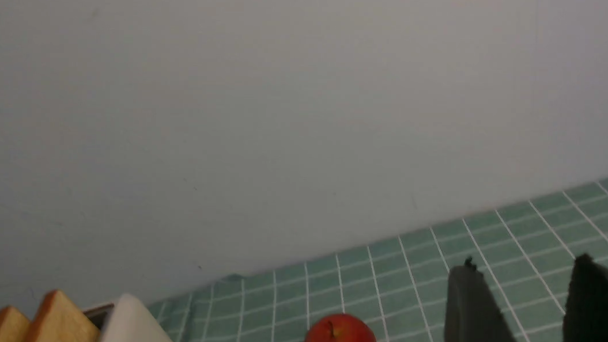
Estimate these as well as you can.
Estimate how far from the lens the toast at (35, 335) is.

about 44.1 cm

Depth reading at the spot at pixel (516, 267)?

about 58.0 cm

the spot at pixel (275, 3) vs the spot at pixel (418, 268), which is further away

the spot at pixel (418, 268)

